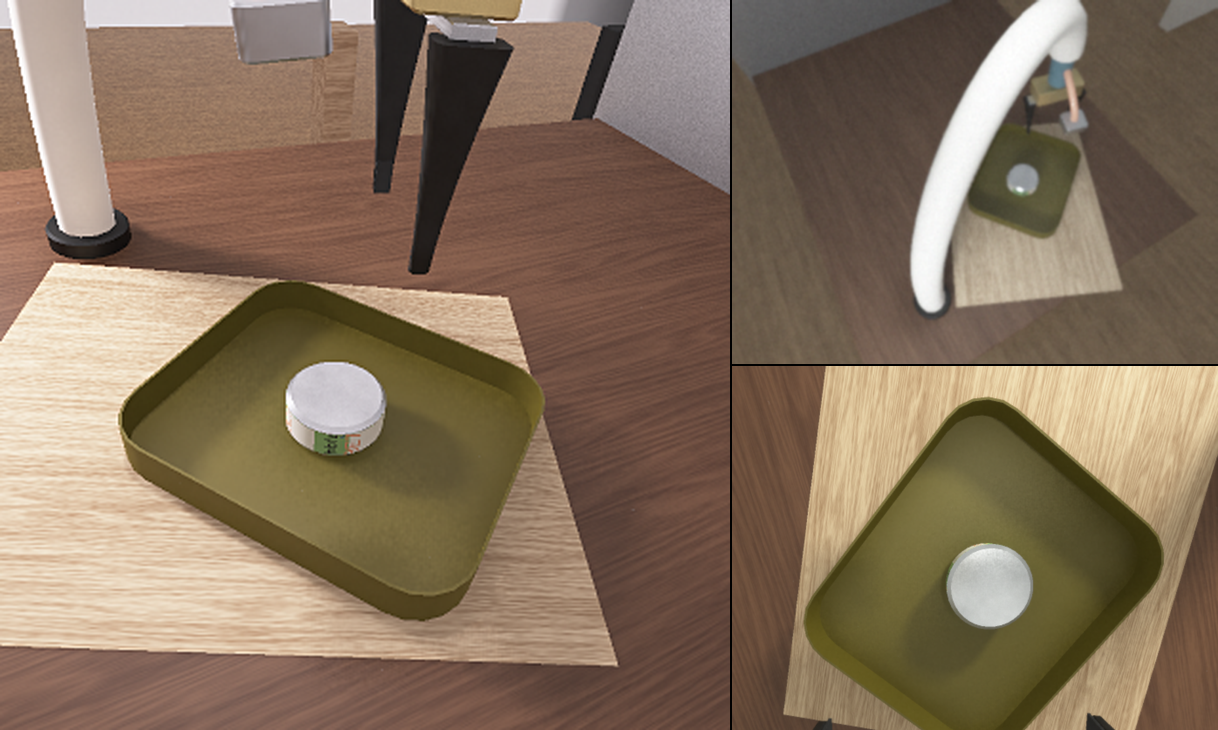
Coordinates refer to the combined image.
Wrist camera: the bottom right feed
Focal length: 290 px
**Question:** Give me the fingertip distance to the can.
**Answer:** Approx. 7.4 inches.

